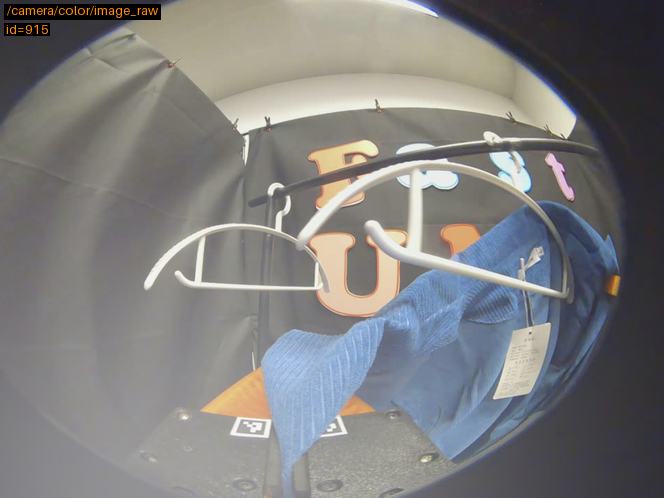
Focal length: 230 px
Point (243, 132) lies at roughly 95.3cm from the camera.
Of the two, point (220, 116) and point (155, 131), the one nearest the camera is point (155, 131).
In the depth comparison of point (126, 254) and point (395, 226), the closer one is point (126, 254).
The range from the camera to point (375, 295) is 67.9cm.
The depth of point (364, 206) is 74.5cm.
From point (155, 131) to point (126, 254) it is 40.5cm.
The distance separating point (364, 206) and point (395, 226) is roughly 13.2cm.
